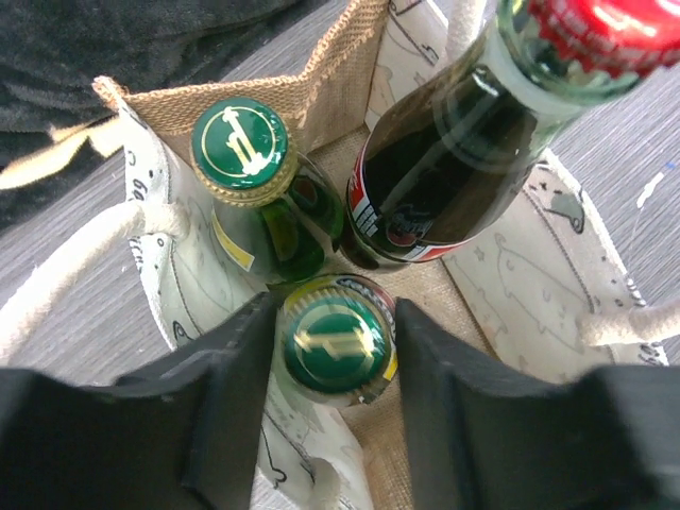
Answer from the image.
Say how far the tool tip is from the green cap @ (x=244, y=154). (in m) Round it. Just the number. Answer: 0.07
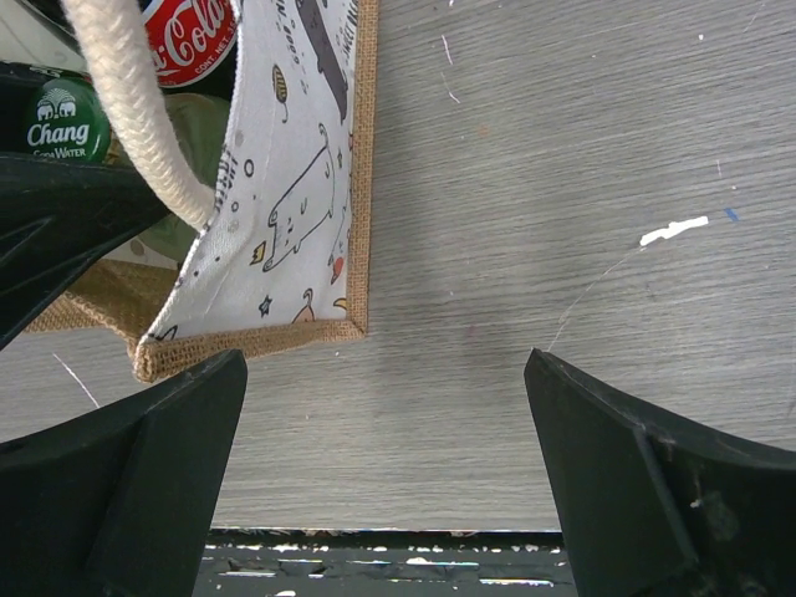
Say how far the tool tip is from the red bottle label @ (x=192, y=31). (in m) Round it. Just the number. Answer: 0.13
